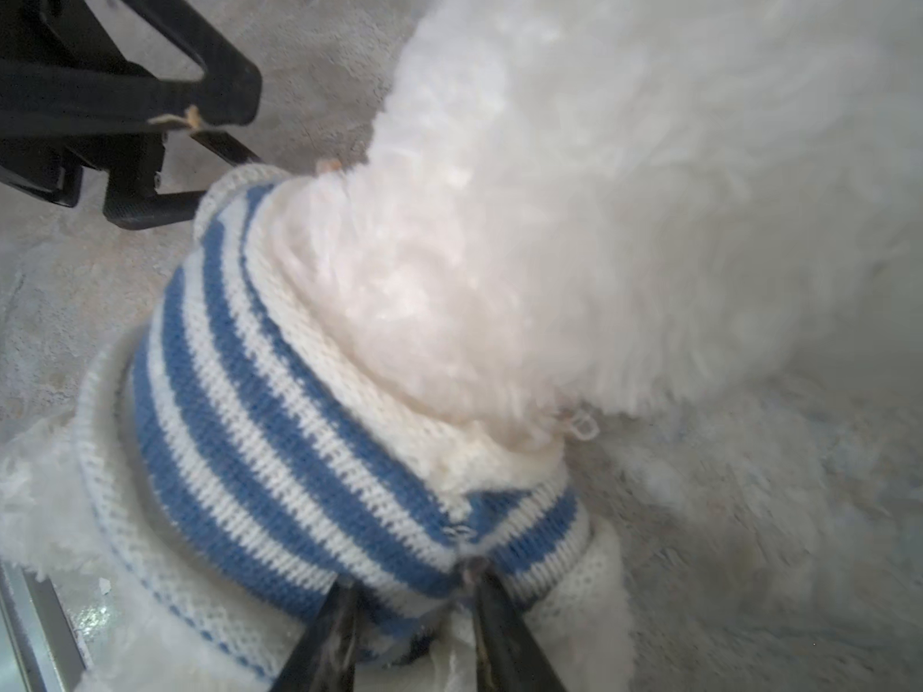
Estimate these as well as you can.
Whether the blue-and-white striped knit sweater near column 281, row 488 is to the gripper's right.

no

